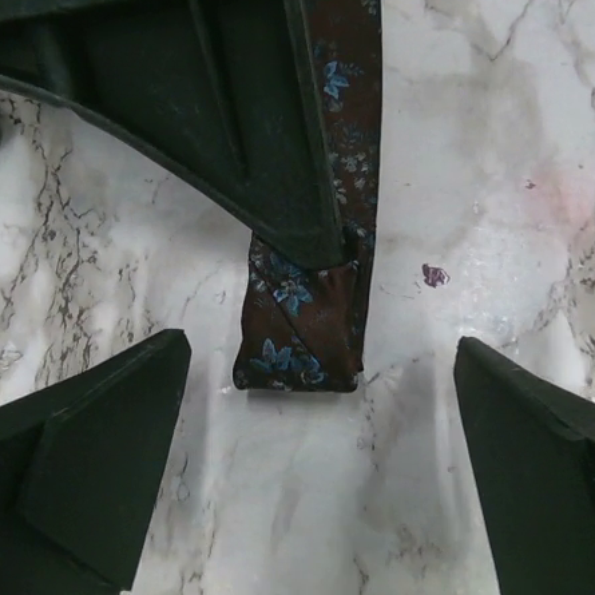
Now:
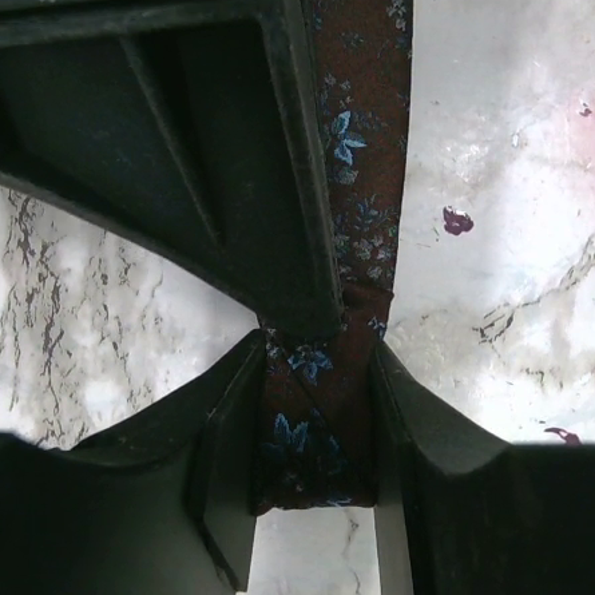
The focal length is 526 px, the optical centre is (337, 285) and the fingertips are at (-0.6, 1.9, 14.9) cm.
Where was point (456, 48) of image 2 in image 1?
[419, 145]
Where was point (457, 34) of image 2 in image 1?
[419, 134]
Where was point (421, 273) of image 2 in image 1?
[408, 322]
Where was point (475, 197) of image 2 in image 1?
[448, 255]
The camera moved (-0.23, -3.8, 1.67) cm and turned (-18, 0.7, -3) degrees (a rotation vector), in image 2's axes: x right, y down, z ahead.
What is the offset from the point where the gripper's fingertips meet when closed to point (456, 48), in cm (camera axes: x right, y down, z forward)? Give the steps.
Match in image 1: (419, 145)
Lens distortion: small
Without the rotation = (419, 145) rotated by (18, -0.7, 3) degrees = (437, -49)
Parallax in y = -49 − 48 = -97 px
Pixels from centre = -49 − 285 = -334 px
Depth = (focal length × move down − pixels from centre × move ahead) / parallax = (526 × (-3.8) − (-334) × 1.67) / (-97) = (-1998.8 − (-557.78)) / (-97) = -1441.02 / (-97) = 14.9 cm
Right of the camera = (x − centre x) × depth / focal length = (456 − 337) × 14.9 / 526 = 3.4 cm
Down from the camera = (y − centre y) × depth / focal length = (48 − 285) × 14.9 / 526 = -6.7 cm
From the fingertips = (right, down, depth) − fingertips = (3.4, -6.7, 14.9) − (-0.6, 1.9, 14.9) = (4.0, -8.6, 0.0) cm
Between the fingers? no
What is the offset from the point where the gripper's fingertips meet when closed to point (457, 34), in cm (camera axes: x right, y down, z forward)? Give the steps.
Match in image 1: (419, 134)
Lens distortion: small
Without the rotation = (419, 134) rotated by (18, -0.7, 3) degrees = (439, -64)
Parallax in y = -64 − 34 = -98 px
Pixels from centre = -64 − 285 = -349 px
Depth = (focal length × move down − pixels from centre × move ahead) / parallax = (526 × (-3.8) − (-349) × 1.67) / (-98) = (-1998.8 − (-582.83)) / (-98) = -1415.97 / (-98) = 14.4 cm
Right of the camera = (x − centre x) × depth / focal length = (457 − 337) × 14.4 / 526 = 3.3 cm
Down from the camera = (y − centre y) × depth / focal length = (34 − 285) × 14.4 / 526 = -6.9 cm
From the fingertips = (right, down, depth) − fingertips = (3.3, -6.9, 14.4) − (-0.6, 1.9, 14.9) = (3.9, -8.8, -0.5) cm
Between the fingers? no
